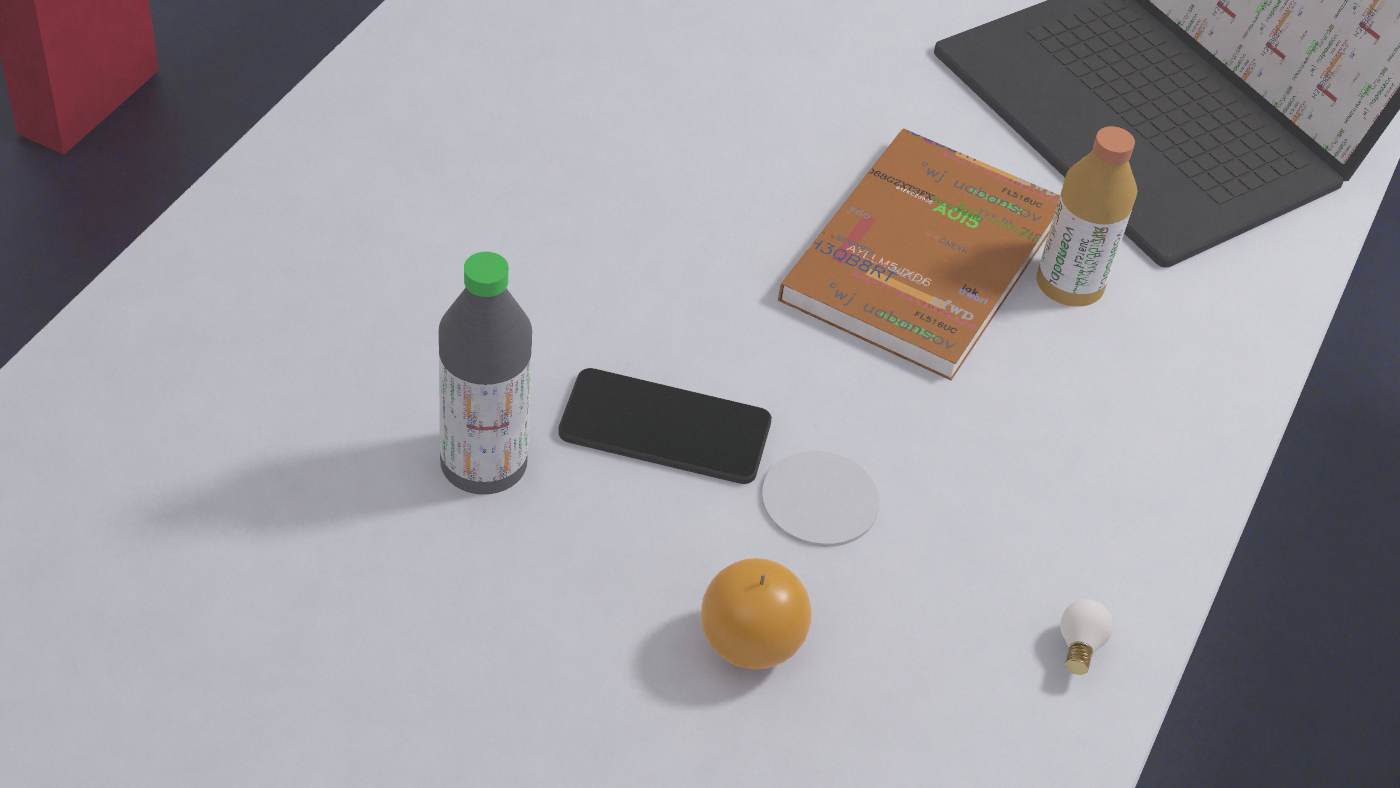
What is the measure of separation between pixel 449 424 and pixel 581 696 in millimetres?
218

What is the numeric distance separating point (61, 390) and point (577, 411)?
1.268ft

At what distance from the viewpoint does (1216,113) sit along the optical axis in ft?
6.072

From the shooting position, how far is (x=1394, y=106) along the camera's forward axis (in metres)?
1.768

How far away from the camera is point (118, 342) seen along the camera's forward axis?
157.4cm

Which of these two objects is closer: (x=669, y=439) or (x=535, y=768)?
(x=535, y=768)

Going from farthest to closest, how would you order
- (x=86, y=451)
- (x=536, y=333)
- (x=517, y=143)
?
(x=517, y=143) → (x=536, y=333) → (x=86, y=451)

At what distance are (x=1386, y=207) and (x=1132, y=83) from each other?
1.166m

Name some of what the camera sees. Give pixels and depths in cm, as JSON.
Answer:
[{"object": "book", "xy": [922, 253], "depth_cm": 168.7}, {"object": "laptop", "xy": [1195, 100], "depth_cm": 186.2}]

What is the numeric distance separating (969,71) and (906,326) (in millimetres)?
342

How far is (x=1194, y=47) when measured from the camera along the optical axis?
190.9cm

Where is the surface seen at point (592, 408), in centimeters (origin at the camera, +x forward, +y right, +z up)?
(156.1, -8.2, -1.1)

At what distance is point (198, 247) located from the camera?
1648 millimetres

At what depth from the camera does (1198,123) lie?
184.0 centimetres

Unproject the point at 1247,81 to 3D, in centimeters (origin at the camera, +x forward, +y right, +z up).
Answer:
(187.0, 49.9, 28.5)

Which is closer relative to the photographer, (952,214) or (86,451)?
(86,451)

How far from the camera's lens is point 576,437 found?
154.1 cm

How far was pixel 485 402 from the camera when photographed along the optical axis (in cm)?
143.1
